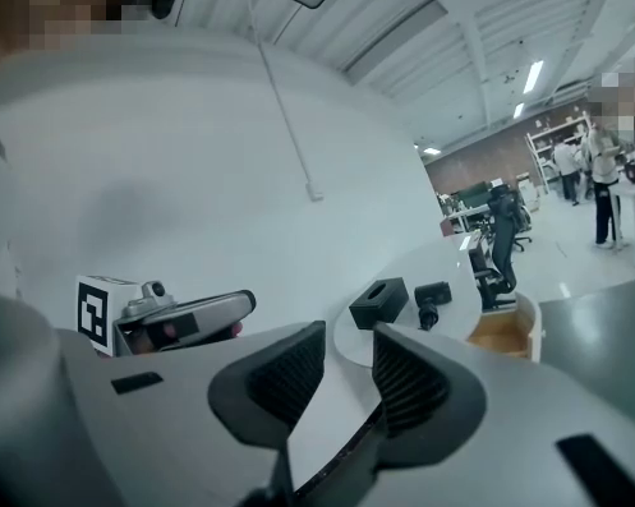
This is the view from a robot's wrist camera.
Query: At what distance from the camera does the spot at pixel column 330, row 212 appear? Reply in plain English.
Result: The image puts the spot at pixel column 330, row 212 at a depth of 99.3 cm.
Query: closer to camera: the spot at pixel column 185, row 253 or the spot at pixel column 410, row 166? Reply in plain English.
Result: Looking at the spot at pixel column 185, row 253 and the spot at pixel column 410, row 166, what sits nearer the lens is the spot at pixel column 185, row 253.
Query: distance from camera to the spot at pixel column 350, row 270? Reply in plain English.
Result: The spot at pixel column 350, row 270 sits 100.7 cm from the camera.
Query: is the spot at pixel column 449, row 84 closer than 400 cm to the camera
(Y/N)
Result: Y
Query: Distance of the spot at pixel column 390, row 233 from the lens? Reply in plain English.
Result: The spot at pixel column 390, row 233 has a depth from the camera of 129.6 cm.
